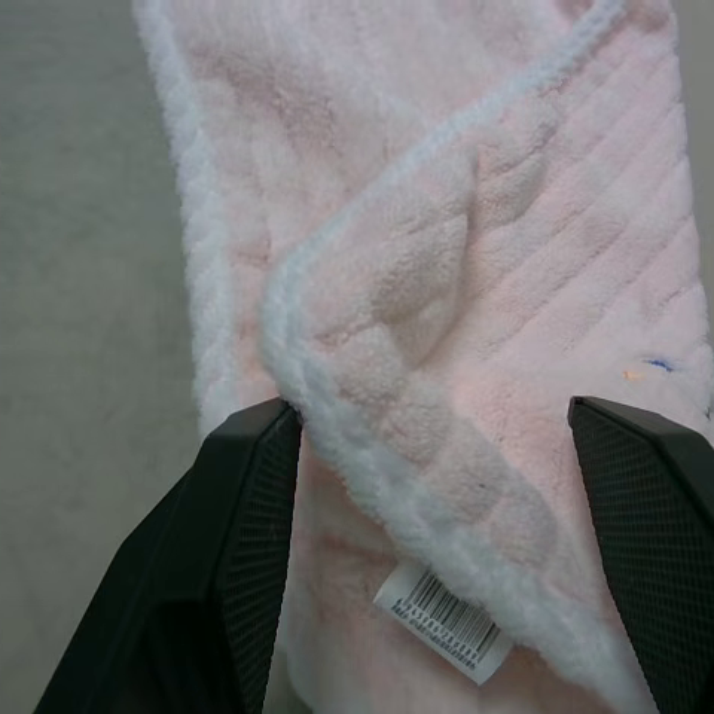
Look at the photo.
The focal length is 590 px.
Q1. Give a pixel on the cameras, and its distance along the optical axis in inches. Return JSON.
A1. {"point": null, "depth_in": null}

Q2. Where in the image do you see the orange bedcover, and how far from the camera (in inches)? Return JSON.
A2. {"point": null, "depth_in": null}

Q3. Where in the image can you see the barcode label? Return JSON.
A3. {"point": [441, 616]}

